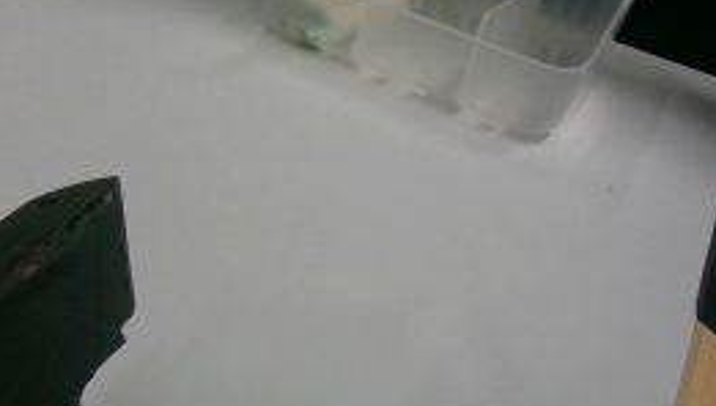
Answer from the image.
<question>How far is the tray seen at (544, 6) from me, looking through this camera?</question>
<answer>43 cm</answer>
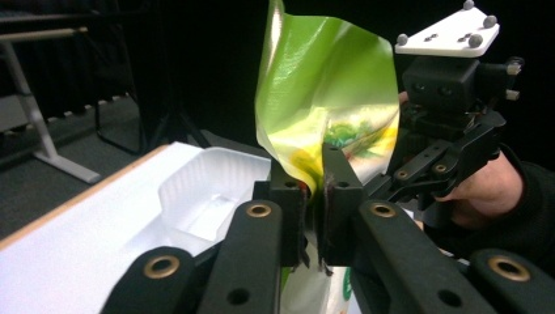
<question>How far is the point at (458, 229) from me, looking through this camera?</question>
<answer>25 cm</answer>
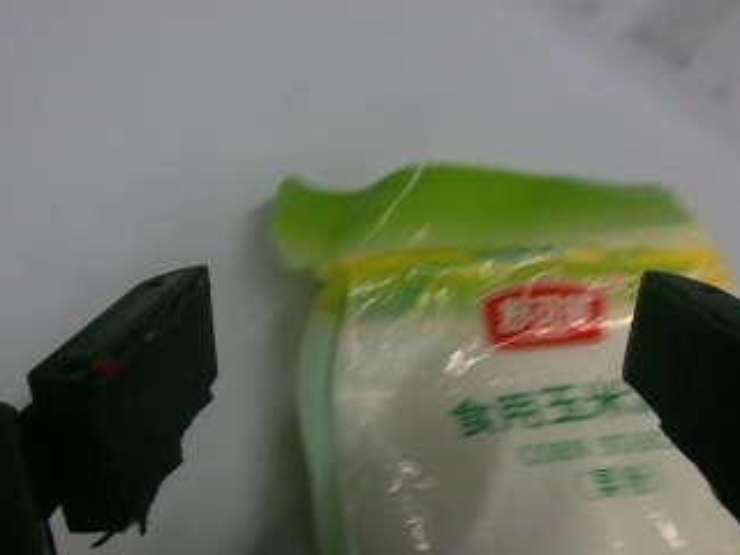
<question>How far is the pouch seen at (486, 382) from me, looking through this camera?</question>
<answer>13 cm</answer>
